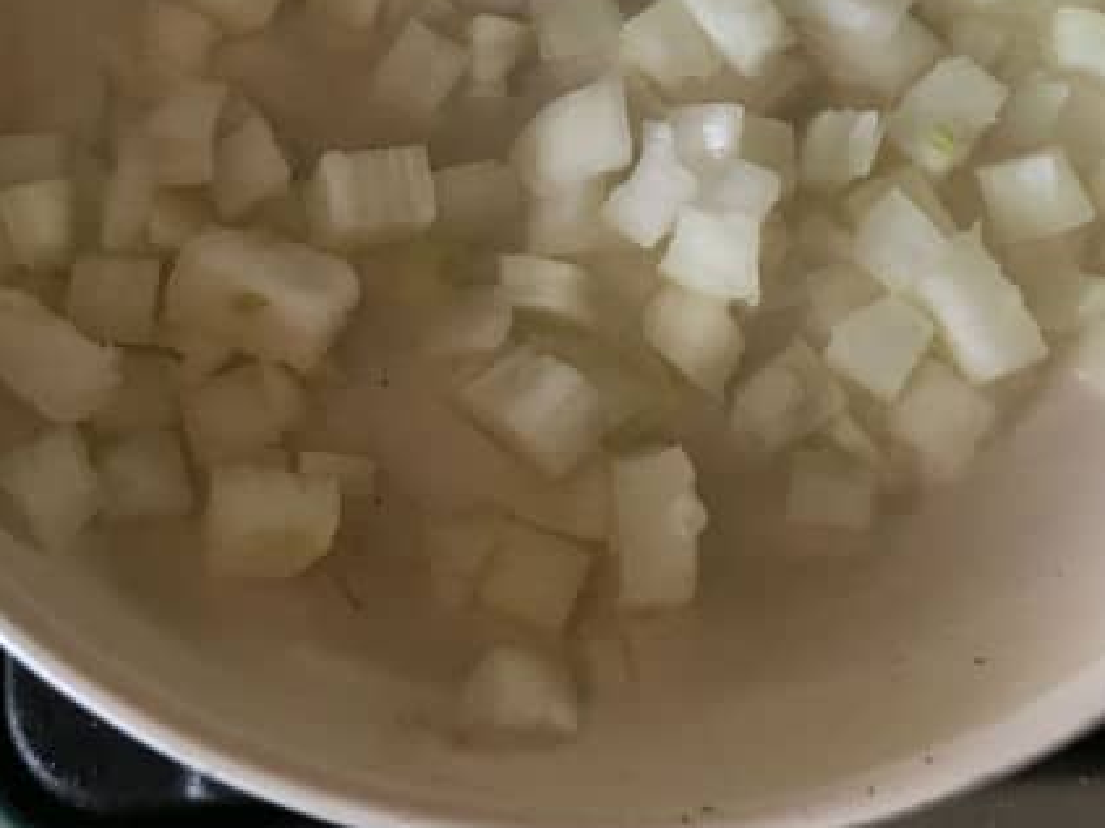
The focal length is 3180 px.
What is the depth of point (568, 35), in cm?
53.8
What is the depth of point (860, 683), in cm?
46.8
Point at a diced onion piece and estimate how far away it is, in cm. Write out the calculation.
Pixel: (259, 296)
Edge pixels: (168, 283), (351, 309)
Apparent size = sqrt((351 - 168)^2 + (309 - 283)^2) = 185 px
Actual size: about 2.9 cm
Depth = focal length * actual size / apparent size = 3180 * 2.9 / 185 = 49.8 cm
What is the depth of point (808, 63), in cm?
54.3
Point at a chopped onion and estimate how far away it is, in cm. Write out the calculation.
Pixel: (656, 528)
Edge pixels: (656, 450), (656, 607)
Apparent size = 607 - 450 = 157 px
Actual size: about 2.4 cm
Depth = focal length * actual size / apparent size = 3180 * 2.4 / 157 = 48.6 cm
